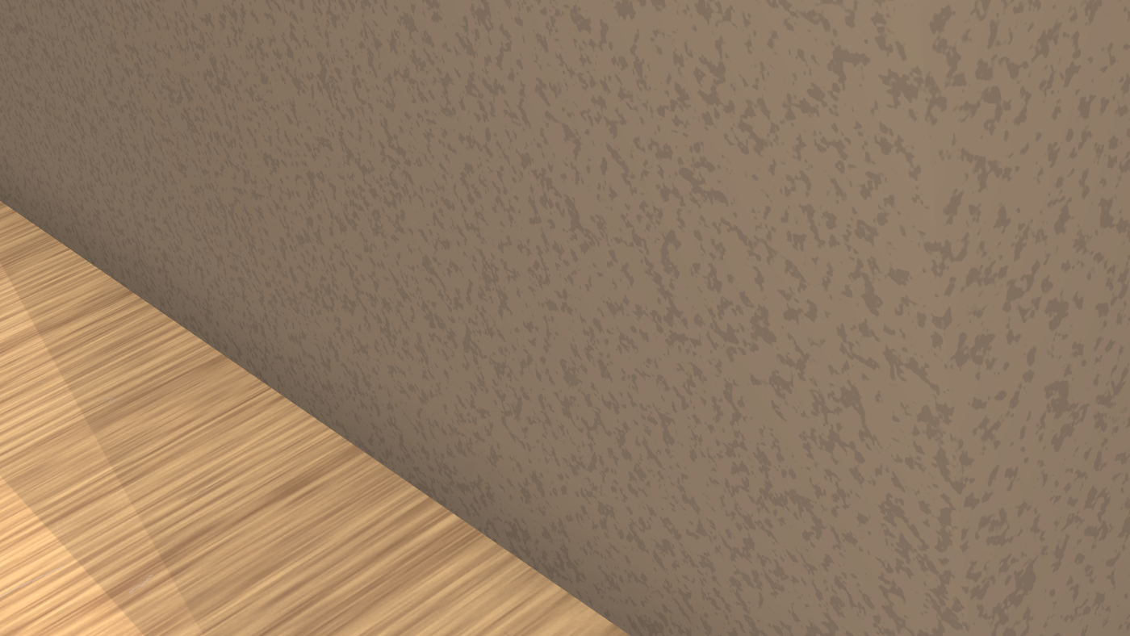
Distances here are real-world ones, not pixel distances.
The estimated distance from the spot at (493, 420) to the spot at (228, 525) is 0.098 m.
Straight-line distance, the spot at (1086, 480) to the spot at (1070, 557): 0.013 m.
In the depth comparison of the spot at (1086, 480) and the spot at (493, 420), the closer one is the spot at (1086, 480).
Subtracting the depth of the spot at (931, 504) from that of the spot at (287, 614) gives 0.136 m.
As for the spot at (1070, 557) and the spot at (228, 525), the farther away is the spot at (228, 525).
